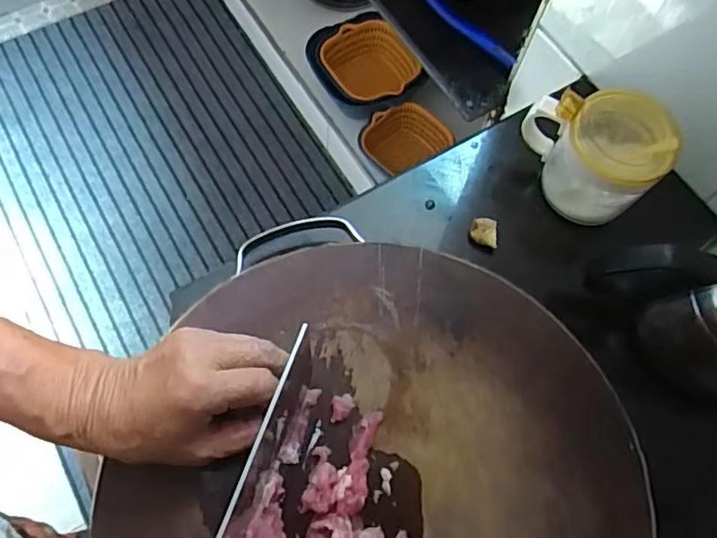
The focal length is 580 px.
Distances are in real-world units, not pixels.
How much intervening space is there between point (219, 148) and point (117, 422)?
1210 mm

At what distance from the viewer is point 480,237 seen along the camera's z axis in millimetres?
499

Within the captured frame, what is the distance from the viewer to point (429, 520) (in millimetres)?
382

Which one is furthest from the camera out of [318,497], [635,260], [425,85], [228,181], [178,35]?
[178,35]

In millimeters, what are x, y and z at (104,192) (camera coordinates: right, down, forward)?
(-606, -182, 1382)

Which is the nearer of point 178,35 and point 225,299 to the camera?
point 225,299

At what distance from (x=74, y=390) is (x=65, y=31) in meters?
1.581

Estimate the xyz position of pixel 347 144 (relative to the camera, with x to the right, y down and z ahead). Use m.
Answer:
(-0.026, -0.296, 1.380)

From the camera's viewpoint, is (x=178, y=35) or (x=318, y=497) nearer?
(x=318, y=497)

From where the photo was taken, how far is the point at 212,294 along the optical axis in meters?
0.434

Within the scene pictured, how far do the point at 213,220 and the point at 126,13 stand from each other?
0.721 meters

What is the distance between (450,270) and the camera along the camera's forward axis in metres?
0.450

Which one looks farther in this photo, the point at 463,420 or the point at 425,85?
the point at 425,85

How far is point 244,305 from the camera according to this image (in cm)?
43.3

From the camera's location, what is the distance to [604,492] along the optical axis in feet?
1.275

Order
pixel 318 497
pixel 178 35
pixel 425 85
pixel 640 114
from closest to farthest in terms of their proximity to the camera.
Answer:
pixel 318 497 < pixel 640 114 < pixel 425 85 < pixel 178 35

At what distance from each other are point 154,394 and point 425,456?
0.603 feet

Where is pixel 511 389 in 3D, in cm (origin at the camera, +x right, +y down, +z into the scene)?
(11.1, 8.7, 41.8)

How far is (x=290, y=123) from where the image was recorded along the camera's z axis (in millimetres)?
1487

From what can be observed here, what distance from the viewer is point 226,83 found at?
5.085ft

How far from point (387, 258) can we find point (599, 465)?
8.19 inches

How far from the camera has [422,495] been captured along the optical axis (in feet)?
1.271

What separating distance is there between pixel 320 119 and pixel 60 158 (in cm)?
63.6
